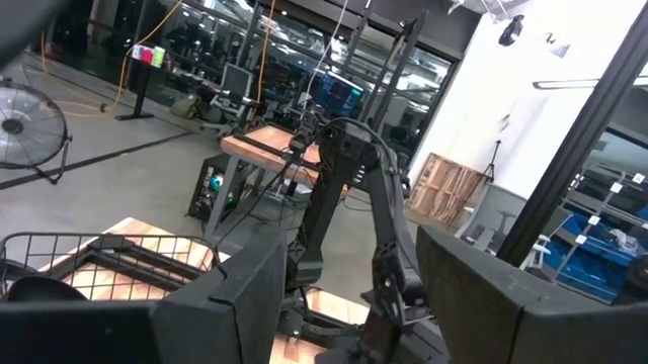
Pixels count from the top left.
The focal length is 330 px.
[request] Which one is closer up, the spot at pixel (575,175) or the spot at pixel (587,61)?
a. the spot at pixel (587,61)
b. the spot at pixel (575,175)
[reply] b. the spot at pixel (575,175)
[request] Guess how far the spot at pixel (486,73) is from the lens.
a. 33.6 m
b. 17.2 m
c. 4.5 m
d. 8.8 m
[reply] c. 4.5 m
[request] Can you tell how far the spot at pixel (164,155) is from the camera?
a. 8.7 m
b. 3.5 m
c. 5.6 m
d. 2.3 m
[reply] b. 3.5 m
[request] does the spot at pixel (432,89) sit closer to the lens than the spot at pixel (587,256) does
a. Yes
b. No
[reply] b. No
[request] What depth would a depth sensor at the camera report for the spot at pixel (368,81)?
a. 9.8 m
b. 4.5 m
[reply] b. 4.5 m
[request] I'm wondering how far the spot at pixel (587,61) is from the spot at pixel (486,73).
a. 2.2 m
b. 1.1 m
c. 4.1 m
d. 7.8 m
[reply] b. 1.1 m
